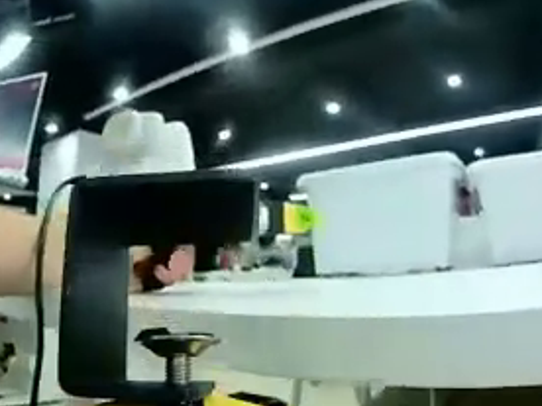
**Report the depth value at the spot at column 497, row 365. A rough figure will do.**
11 cm

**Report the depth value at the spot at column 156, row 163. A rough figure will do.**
31 cm

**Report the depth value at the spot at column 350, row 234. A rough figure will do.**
107 cm

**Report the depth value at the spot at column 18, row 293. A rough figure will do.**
24 cm

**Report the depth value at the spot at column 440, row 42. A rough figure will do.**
377 cm

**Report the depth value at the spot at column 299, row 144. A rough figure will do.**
554 cm

